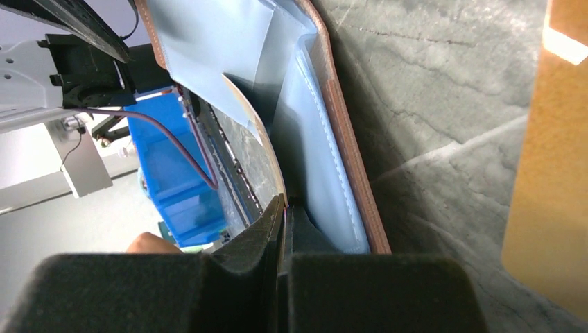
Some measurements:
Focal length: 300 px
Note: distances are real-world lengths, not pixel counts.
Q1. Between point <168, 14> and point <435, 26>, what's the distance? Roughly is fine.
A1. 12 cm

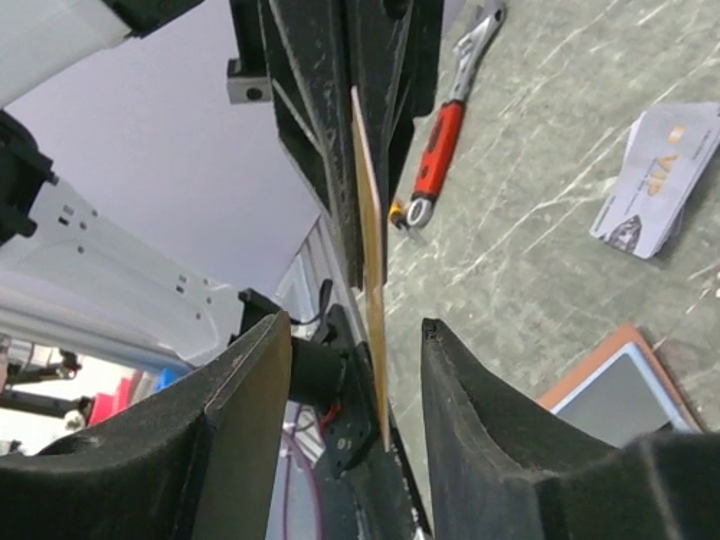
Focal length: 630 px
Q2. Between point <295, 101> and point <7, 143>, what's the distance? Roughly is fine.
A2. 31 cm

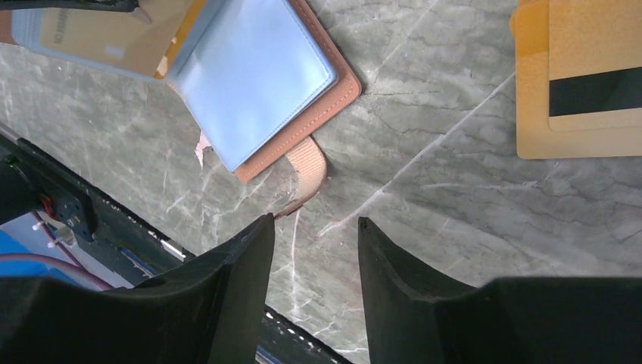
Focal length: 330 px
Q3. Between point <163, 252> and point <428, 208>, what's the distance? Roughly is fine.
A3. 27 cm

